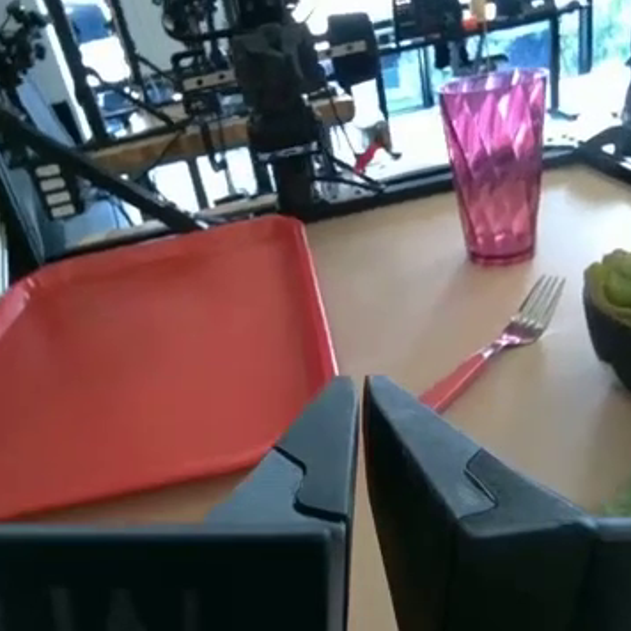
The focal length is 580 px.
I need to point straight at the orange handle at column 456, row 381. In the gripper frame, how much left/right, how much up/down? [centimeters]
The sideways and vertical offset from the gripper's axis to the orange handle at column 456, row 381 is 7.9cm right and 11.6cm down.
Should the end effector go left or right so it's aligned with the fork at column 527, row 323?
Right, judging by the image.
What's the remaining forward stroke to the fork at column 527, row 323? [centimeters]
30.2cm forward.
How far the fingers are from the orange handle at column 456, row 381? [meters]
The fingertips are 0.274m from the orange handle at column 456, row 381.
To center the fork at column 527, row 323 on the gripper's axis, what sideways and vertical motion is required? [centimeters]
The sideways and vertical offset from the gripper's axis to the fork at column 527, row 323 is 14.6cm right and 10.2cm down.
